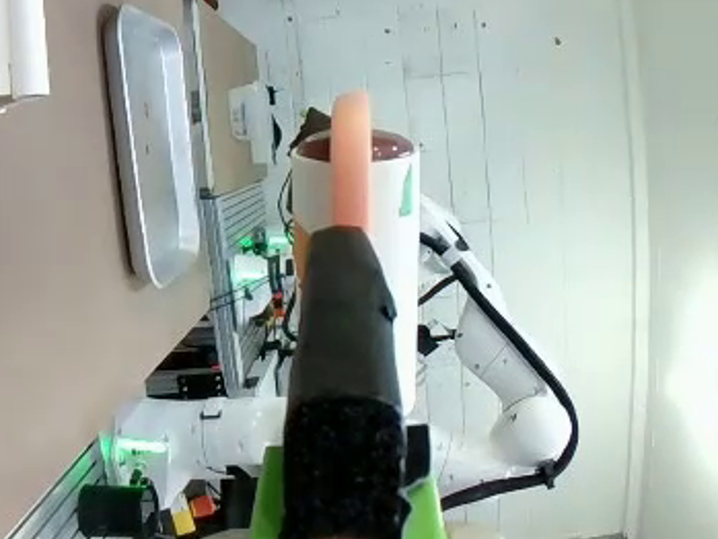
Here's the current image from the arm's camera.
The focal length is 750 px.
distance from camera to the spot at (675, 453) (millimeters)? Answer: Roughly 3687 mm
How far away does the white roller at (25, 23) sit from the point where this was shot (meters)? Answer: Roughly 0.445 m
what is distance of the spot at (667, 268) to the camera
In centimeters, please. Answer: Roughly 370.8 cm
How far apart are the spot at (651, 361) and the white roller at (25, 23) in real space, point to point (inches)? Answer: Roughly 160.9 in
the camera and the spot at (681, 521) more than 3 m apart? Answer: Yes
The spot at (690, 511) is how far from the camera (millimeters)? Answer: Roughly 3493 mm
